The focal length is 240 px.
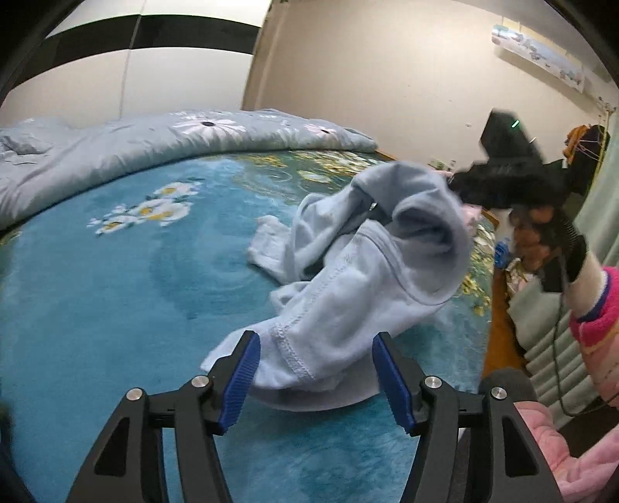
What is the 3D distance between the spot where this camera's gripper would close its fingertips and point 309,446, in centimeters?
8.8

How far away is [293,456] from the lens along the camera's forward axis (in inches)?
4.98

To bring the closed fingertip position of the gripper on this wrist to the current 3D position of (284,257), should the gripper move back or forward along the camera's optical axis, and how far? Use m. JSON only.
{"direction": "forward", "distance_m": 0.128}

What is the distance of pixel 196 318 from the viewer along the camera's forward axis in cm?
19.6

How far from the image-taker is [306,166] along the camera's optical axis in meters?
0.603

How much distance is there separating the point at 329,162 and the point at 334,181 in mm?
181

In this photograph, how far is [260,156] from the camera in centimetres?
60.9

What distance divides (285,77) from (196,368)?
3.492 metres

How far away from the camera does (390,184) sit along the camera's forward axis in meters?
0.165

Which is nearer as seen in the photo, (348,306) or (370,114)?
(348,306)

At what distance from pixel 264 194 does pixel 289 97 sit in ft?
9.901

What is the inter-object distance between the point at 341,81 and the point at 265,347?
287.8 cm

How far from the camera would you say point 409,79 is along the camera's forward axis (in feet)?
5.181

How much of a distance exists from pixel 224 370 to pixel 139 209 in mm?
369

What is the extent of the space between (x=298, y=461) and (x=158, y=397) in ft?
0.369

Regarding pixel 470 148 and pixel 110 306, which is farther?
pixel 470 148

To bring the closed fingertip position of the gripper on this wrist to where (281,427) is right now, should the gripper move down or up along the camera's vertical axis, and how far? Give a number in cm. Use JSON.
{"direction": "down", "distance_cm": 7.6}

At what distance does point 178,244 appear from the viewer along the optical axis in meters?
0.268

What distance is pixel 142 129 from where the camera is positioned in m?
0.464

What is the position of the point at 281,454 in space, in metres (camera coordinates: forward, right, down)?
(0.126, -0.022, 0.125)

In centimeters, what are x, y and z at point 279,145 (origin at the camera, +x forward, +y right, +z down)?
(67.9, -10.9, -40.3)

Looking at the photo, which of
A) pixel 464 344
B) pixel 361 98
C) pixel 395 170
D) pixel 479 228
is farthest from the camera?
pixel 361 98

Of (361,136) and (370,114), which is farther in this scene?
(370,114)

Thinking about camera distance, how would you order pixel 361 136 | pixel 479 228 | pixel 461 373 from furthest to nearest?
pixel 361 136, pixel 479 228, pixel 461 373

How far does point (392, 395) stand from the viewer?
0.080 meters

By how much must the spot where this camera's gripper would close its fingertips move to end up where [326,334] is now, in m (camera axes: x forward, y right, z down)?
(-0.010, 0.007, -0.002)

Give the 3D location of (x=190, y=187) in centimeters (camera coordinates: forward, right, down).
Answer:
(38.8, -23.2, -15.8)
